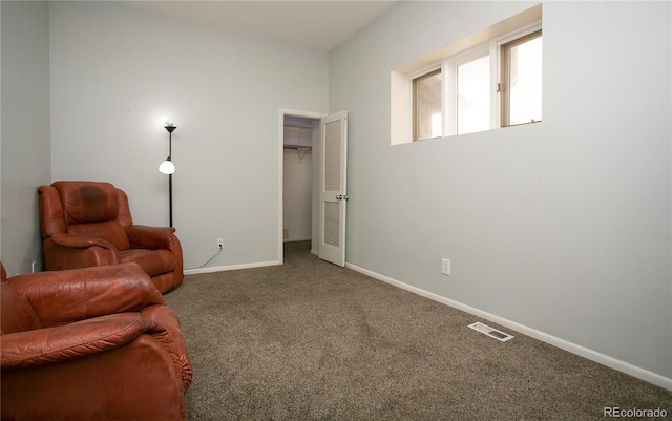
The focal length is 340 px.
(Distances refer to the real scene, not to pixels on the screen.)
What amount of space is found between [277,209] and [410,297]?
214 centimetres

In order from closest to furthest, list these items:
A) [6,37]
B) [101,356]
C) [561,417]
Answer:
[101,356], [561,417], [6,37]

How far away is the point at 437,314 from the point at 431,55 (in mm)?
2260

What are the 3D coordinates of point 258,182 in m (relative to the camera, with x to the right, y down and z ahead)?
(-0.98, -0.36, 4.36)

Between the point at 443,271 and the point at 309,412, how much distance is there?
6.09 feet

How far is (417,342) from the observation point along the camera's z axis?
86.0 inches

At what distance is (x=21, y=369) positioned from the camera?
92 centimetres

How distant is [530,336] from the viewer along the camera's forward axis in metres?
2.29

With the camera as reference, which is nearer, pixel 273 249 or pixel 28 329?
pixel 28 329

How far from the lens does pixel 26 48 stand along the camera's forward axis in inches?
109

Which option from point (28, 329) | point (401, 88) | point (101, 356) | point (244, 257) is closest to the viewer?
point (101, 356)

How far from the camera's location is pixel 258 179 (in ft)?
14.3

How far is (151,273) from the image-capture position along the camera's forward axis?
297cm

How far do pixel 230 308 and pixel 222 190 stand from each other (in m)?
1.76

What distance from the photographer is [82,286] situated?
1.42 m

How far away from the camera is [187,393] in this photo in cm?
161

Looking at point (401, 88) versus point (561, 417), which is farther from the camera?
point (401, 88)

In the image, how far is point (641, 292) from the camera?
179 cm

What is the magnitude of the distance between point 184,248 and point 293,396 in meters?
2.84

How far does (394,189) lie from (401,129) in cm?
65

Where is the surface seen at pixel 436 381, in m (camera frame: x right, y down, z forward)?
(0.51, 0.87, 1.74)

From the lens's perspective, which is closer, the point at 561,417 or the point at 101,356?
the point at 101,356

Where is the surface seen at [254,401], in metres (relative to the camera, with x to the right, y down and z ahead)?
(-0.37, 0.87, 1.55)
